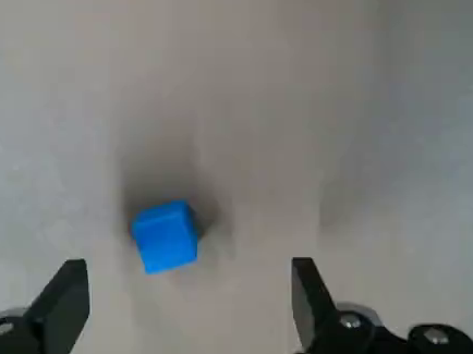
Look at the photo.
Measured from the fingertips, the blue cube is 1.6 cm away.
